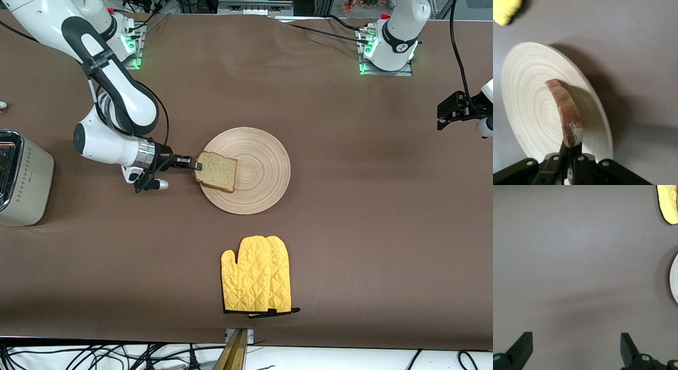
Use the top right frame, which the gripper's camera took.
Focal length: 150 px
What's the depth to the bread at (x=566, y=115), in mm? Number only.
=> 137
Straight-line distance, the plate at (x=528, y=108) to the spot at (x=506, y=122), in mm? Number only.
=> 224
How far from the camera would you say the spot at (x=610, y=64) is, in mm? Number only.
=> 203
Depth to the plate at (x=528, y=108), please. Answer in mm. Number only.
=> 348
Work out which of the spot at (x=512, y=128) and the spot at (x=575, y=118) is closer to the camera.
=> spot at (x=575, y=118)
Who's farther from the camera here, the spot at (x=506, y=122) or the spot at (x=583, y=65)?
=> spot at (x=506, y=122)
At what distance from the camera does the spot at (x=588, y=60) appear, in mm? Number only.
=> 222
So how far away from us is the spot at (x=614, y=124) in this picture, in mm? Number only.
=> 228
